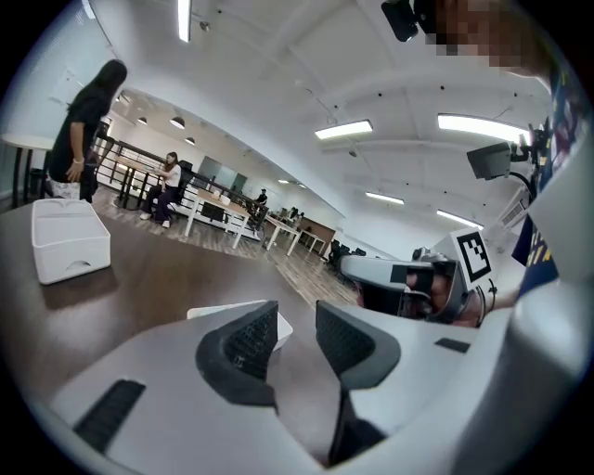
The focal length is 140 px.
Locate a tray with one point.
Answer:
(70,242)

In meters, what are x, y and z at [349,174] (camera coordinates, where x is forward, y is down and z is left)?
(4.675, -2.187, -1.888)

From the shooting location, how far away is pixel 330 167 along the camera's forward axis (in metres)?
4.571

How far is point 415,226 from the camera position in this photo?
152.80 inches

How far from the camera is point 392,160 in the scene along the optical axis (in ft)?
9.323

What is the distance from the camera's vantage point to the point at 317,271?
12.995 ft

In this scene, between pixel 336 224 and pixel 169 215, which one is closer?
pixel 169 215

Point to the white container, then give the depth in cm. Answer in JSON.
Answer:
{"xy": [281, 327], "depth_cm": 30.0}

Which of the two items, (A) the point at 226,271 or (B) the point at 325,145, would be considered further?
(B) the point at 325,145

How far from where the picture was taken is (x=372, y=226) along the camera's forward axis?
499.0cm

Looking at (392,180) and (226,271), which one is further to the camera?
(392,180)

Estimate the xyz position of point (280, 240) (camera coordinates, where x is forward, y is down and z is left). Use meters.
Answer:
(5.426, 0.221, 0.645)

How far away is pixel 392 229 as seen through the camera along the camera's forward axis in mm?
4452

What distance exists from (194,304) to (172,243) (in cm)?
35.3

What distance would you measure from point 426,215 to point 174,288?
18.727 feet

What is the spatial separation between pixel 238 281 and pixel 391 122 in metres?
3.467

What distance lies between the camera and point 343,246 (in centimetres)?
449.8

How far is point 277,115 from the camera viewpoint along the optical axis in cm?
295.2

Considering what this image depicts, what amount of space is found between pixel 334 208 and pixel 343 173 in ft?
4.435
